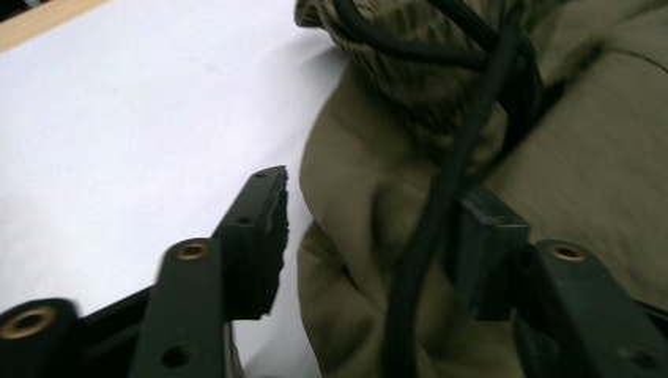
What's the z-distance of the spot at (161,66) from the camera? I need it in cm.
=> Roughly 23.1 centimetres from the viewpoint.
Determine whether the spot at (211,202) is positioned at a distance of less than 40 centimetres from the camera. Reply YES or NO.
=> YES
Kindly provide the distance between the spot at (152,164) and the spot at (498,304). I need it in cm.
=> About 17.9 centimetres apart.
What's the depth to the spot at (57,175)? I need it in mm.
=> It's about 187 millimetres away.
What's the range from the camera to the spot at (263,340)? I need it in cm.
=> Maybe 13.4 centimetres.
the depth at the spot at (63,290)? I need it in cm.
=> Around 15.1 centimetres.
